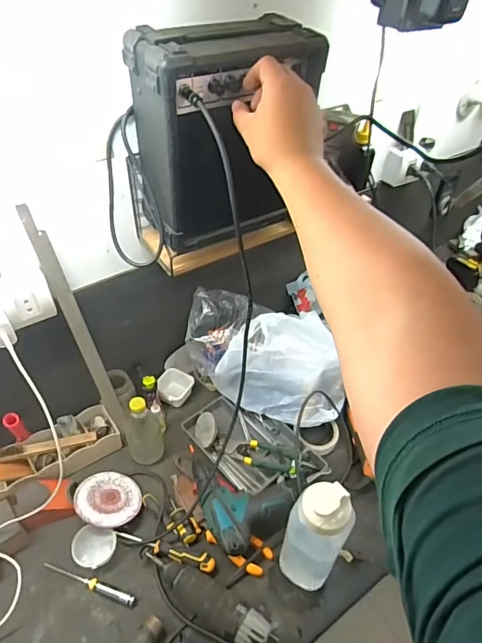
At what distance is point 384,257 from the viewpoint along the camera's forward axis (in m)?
0.356

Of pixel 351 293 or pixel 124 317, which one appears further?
pixel 124 317

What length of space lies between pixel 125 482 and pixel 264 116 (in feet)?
2.201

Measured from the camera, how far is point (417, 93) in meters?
0.986

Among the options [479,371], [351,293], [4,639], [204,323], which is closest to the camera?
[479,371]

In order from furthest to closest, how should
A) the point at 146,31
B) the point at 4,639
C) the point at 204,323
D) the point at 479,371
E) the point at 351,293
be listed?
the point at 204,323
the point at 4,639
the point at 146,31
the point at 351,293
the point at 479,371

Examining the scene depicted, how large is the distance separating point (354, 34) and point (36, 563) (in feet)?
3.590

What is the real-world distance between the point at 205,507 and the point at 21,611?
33.1cm

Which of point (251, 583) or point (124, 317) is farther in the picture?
point (124, 317)

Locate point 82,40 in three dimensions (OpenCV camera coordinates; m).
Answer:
(-0.202, -0.355, 0.589)

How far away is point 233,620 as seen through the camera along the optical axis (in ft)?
2.114

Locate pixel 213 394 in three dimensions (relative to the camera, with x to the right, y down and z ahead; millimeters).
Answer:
(-64, 172, 1004)

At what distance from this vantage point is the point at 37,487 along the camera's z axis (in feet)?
2.605

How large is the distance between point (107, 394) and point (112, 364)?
6.2cm

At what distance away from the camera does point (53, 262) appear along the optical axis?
0.684 m

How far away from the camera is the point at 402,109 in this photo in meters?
0.979

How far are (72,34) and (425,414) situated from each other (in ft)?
2.013

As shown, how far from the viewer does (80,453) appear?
2.759 ft

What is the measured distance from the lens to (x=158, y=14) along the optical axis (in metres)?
0.616

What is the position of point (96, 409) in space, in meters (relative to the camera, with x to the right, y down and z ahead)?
(-0.303, 0.188, 0.913)

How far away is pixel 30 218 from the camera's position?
644 mm

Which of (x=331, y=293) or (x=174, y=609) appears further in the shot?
(x=174, y=609)

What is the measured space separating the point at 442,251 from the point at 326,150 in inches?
33.24
